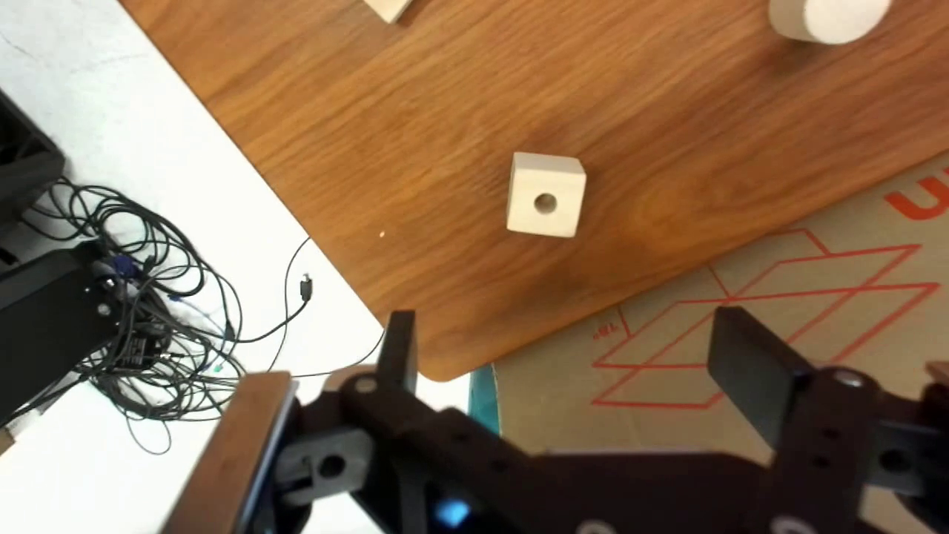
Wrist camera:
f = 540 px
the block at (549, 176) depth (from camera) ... 23.6 cm
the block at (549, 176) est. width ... 3.2 cm
